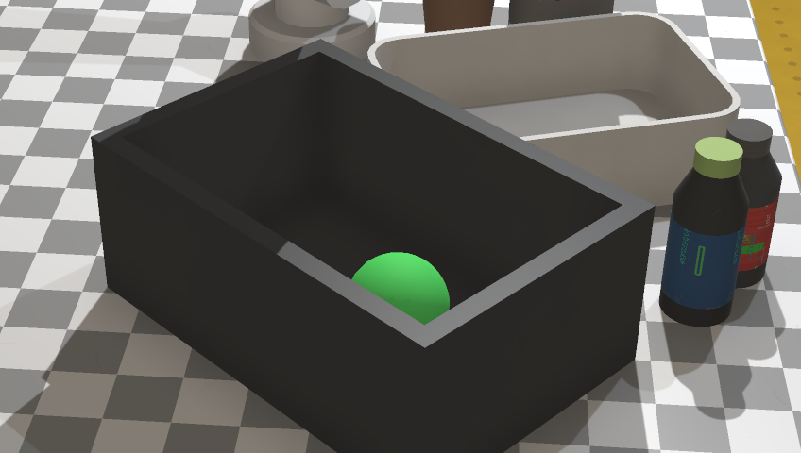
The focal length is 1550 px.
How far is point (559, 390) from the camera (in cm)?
94.8
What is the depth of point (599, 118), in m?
1.258
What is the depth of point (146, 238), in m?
0.993
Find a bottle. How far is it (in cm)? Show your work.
Pixel: (706, 236)
Opposite edges: (692, 326), (720, 137)
Apparent span = sqrt((720 - 692)^2 + (326 - 137)^2) = 191 px
True span ≈ 13.1 cm
Depth = focal length * true span / apparent span = 1550 * 13.1 / 191 = 106.3 cm
